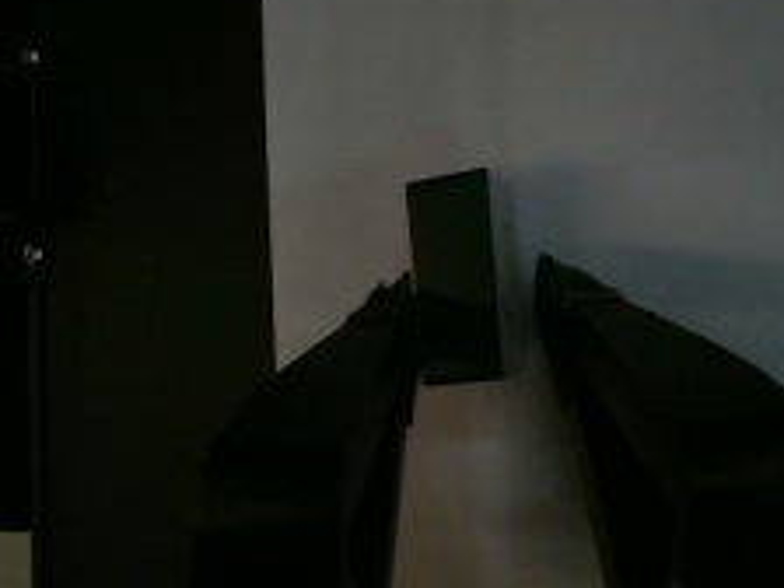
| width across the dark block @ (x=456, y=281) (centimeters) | 1.8 |
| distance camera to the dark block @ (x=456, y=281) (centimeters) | 12.2 |
